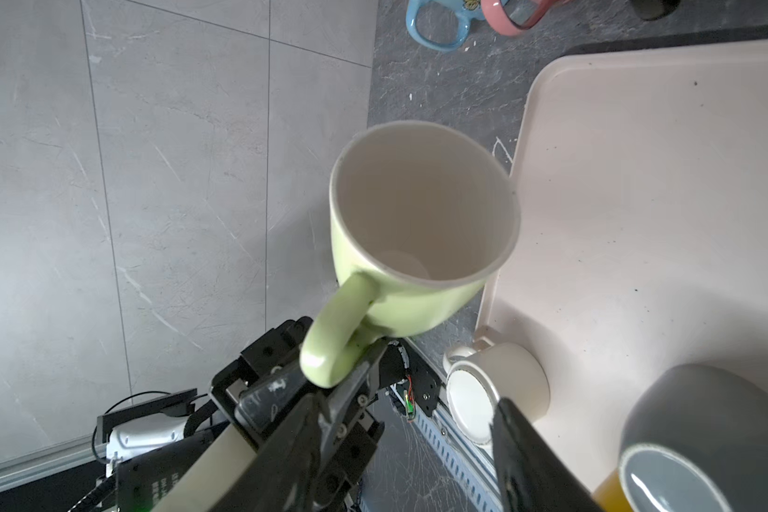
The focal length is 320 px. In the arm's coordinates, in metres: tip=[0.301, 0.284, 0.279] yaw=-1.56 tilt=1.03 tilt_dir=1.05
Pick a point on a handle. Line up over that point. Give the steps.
Handle: at (337, 341)
Spot straight below the gripper: (679, 296)
Error right in the image ~ -0.025 m
Error up in the image ~ 0.014 m (measured parallel to the ground, though from here the point appears below the landing spot)
Image right, in the arm's axes = (cos(yaw), sin(yaw)) = (cos(-1.56), sin(-1.56)) = (0.011, -1.000)
Image up, in the arm's axes = (-sin(yaw), cos(yaw)) = (1.000, 0.011)
Move = error right * image right + error up * image up = -0.025 * (0.011, -1.000) + 0.014 * (1.000, 0.011) = (0.014, 0.025) m
Target = tip + move = (0.301, 0.284) + (0.014, 0.025) = (0.315, 0.309) m
Distance to move = sqrt(0.014**2 + 0.025**2) = 0.029 m
Lined up already (within 0.02 m)? 0.029 >= 0.02, so no
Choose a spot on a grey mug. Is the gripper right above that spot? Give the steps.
Grey mug: at (712, 448)
Spot straight below the gripper: (679, 296)
Error right in the image ~ 0.034 m
Error up in the image ~ -0.061 m
Image right, in the arm's axes = (cos(yaw), sin(yaw)) = (cos(-1.56), sin(-1.56)) = (0.011, -1.000)
Image up, in the arm's axes = (-sin(yaw), cos(yaw)) = (1.000, 0.011)
Move = error right * image right + error up * image up = 0.034 * (0.011, -1.000) + (-0.061) * (1.000, 0.011) = (-0.061, -0.035) m
Target = tip + move = (0.301, 0.284) + (-0.061, -0.035) = (0.240, 0.249) m
Distance to move = sqrt((-0.061)**2 + (-0.035)**2) = 0.070 m
Lined up (within 0.02 m)? 0.070 >= 0.02, so no
